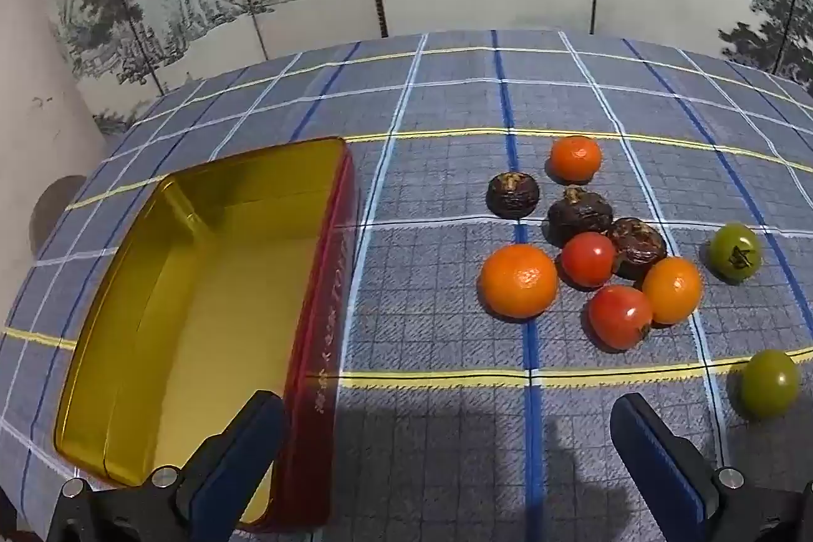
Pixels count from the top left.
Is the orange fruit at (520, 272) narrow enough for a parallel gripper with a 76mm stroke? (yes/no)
yes
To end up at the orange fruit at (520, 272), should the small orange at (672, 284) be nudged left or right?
left
